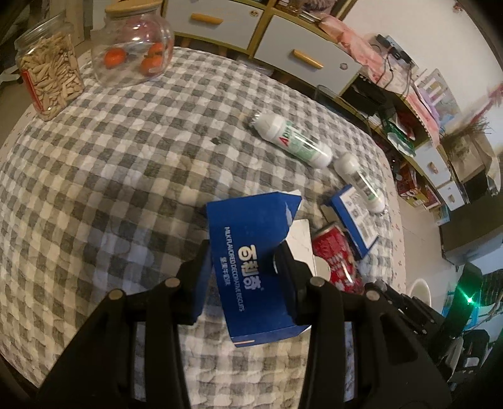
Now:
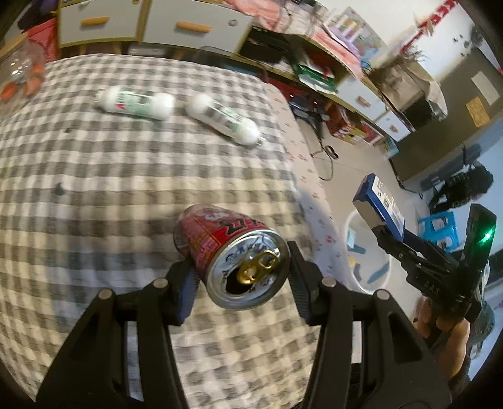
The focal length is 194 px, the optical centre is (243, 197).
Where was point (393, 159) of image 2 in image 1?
[442, 227]
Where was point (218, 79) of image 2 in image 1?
[348, 135]
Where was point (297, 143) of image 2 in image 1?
[395, 212]
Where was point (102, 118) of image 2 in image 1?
[254, 142]
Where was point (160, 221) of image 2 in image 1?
hidden
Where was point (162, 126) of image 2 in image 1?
[312, 173]
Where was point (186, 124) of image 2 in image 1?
[331, 178]
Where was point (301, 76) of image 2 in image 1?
[389, 134]
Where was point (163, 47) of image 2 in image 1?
[271, 69]
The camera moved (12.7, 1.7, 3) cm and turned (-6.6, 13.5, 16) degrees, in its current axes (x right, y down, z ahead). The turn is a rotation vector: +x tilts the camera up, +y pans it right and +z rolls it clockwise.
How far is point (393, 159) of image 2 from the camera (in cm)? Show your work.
In image 1: (442, 227)
Lens distortion: too large to triangulate
Depth ≈ 142.1 cm
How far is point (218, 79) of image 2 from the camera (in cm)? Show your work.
In image 1: (348, 135)
Lens distortion: too large to triangulate
Depth ≈ 31.3 cm
